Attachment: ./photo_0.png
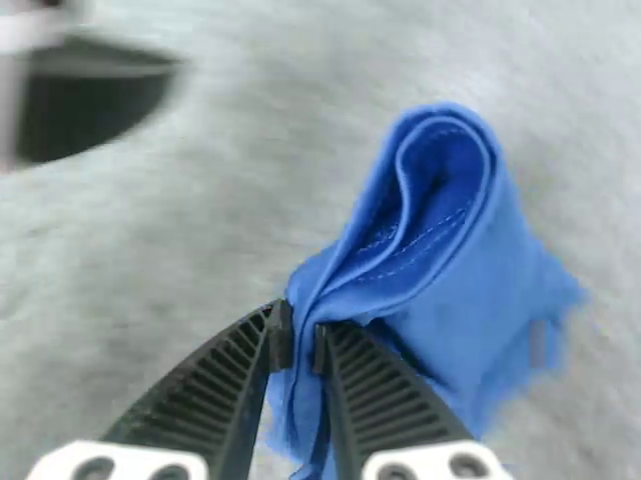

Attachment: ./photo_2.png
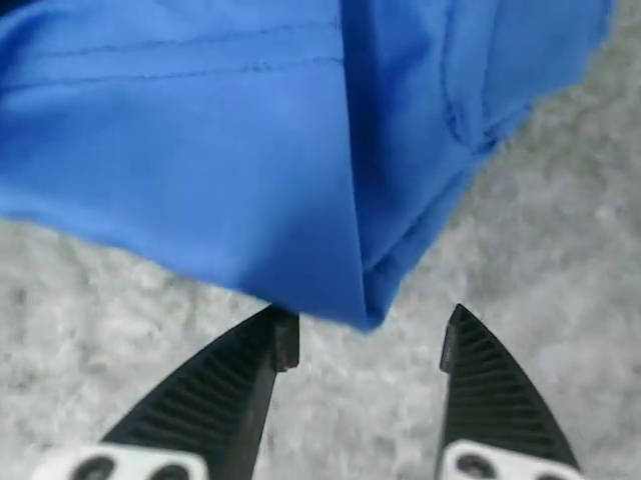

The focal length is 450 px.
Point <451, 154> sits 0.11 metres from the camera.
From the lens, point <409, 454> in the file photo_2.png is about 0.16 metres away.
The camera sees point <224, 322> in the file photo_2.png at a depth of 0.14 metres.
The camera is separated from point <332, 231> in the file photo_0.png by 0.24 metres.
